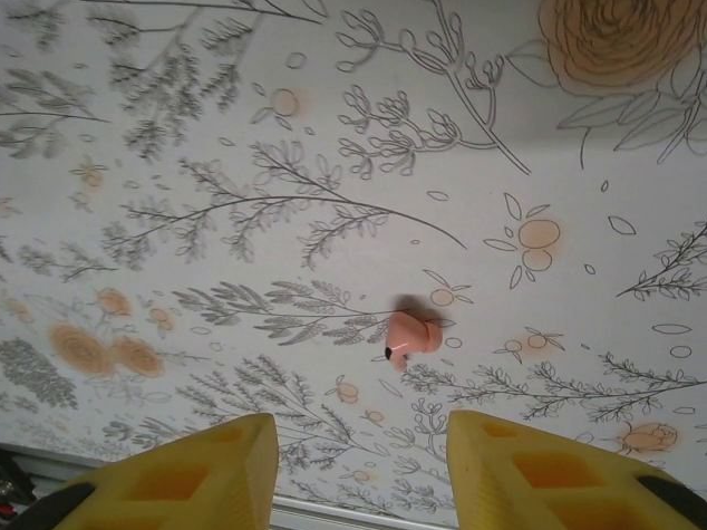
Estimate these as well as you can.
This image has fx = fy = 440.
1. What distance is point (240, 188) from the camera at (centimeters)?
16.4
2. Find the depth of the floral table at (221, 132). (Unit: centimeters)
15.4
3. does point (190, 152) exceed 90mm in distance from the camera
yes
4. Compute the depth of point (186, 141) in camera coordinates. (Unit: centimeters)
16.0
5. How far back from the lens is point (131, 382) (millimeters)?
256
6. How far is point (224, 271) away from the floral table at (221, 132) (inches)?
2.4
